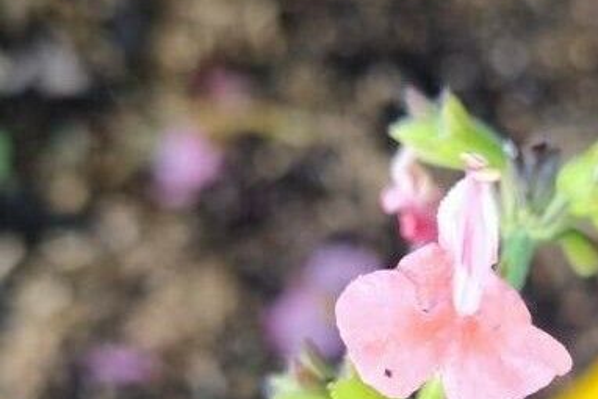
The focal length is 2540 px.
For a two-finger grasp, how wide is the flower petal at (398, 323), in centimeters? Digits only. 1.0
What's the camera depth reading for the pink flower at (450, 316), in centimeters? Digits only. 22.1
